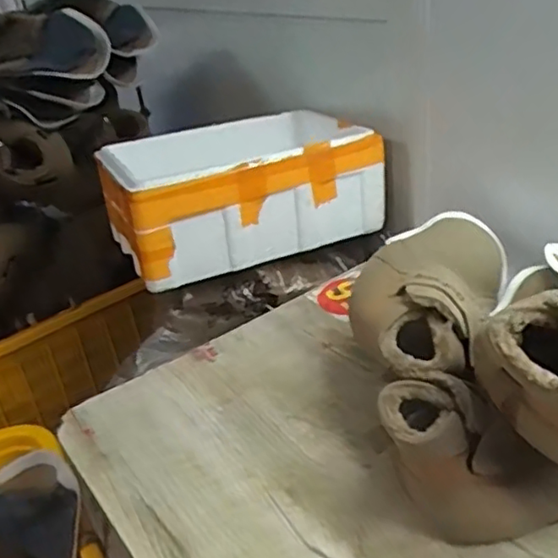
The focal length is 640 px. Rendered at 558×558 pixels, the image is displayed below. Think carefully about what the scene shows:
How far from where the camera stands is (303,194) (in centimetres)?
96.4

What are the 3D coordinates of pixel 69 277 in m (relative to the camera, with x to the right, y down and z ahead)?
(-0.435, -0.003, 1.329)

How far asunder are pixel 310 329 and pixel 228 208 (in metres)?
0.206

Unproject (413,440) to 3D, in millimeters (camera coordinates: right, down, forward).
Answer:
(113, 135, 536)

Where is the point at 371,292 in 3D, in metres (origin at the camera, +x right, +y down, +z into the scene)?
(0.105, 0.015, 0.722)

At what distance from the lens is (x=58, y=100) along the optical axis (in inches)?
44.38

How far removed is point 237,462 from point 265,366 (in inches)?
6.34

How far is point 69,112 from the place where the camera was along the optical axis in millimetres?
1166

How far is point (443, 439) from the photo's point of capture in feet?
1.756

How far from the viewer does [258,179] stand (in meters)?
0.918

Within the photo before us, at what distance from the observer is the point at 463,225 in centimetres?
82.6

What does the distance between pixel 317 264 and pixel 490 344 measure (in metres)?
0.557

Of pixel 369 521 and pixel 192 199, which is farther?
pixel 192 199

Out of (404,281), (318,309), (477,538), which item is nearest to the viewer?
(477,538)

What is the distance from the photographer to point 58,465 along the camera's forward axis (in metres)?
0.844

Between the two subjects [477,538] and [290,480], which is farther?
[290,480]

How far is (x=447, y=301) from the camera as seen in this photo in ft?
2.157

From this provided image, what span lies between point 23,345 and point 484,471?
1.015 meters

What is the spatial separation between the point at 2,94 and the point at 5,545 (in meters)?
0.706

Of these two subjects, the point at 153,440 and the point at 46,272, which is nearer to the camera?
the point at 153,440

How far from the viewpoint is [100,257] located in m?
1.333

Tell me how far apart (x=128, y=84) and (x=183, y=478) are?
84.4 centimetres

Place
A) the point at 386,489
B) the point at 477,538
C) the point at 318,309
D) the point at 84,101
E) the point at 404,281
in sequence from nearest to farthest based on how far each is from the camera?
the point at 477,538 < the point at 386,489 < the point at 404,281 < the point at 318,309 < the point at 84,101
